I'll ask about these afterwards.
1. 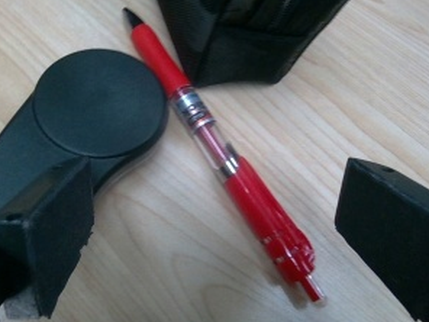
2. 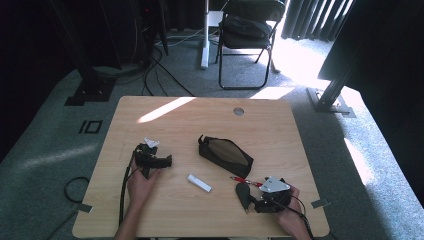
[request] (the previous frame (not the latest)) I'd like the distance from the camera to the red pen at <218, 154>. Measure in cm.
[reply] 12.5
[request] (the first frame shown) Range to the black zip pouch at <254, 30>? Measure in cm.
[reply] 12.0
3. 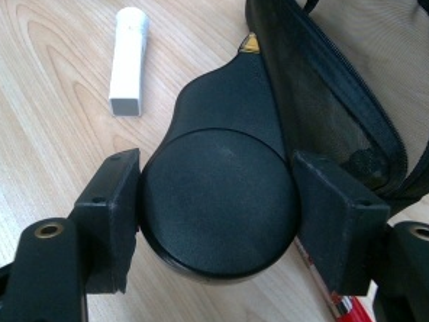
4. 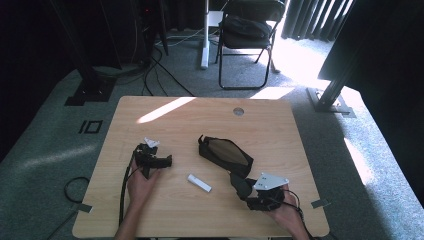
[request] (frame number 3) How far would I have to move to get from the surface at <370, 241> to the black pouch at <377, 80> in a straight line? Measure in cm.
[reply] 22.4
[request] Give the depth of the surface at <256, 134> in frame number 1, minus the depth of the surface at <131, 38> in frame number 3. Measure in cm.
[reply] -7.6
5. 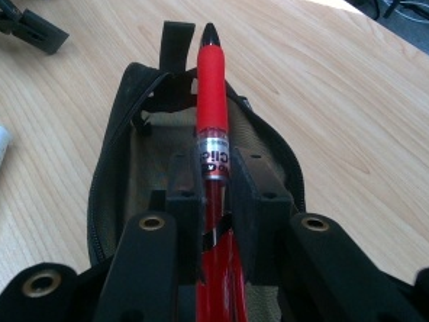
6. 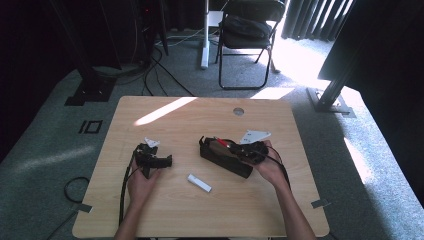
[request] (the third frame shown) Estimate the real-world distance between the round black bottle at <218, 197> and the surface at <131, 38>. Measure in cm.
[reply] 17.3
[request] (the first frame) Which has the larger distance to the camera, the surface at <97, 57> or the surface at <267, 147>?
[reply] surface at <267, 147>
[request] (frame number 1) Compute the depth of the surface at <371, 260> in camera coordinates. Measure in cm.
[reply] 8.7
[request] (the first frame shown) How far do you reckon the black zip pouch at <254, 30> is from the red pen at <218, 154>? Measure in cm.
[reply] 4.9
